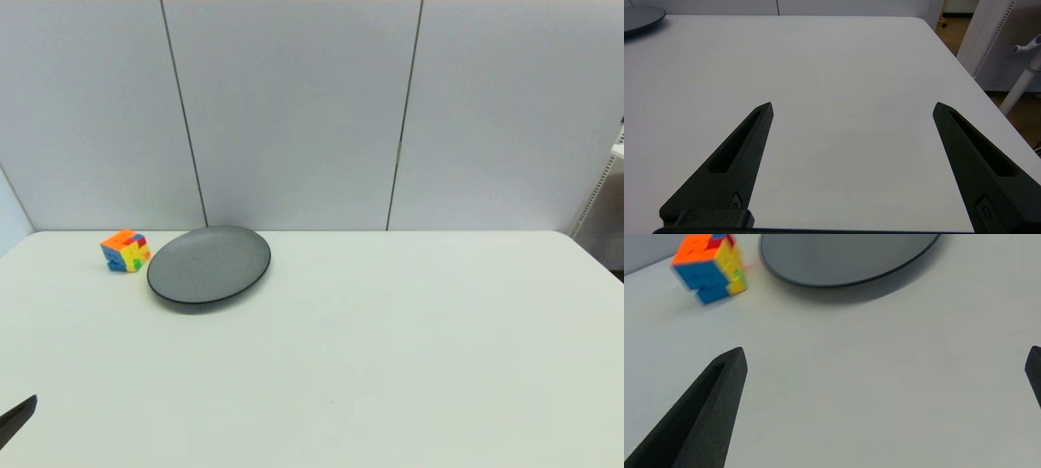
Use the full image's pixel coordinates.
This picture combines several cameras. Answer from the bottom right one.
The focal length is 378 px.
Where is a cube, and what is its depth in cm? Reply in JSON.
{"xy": [709, 264], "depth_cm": 40.0}
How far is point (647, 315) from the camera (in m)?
0.457
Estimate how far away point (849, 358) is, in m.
0.350
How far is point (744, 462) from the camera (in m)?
0.310
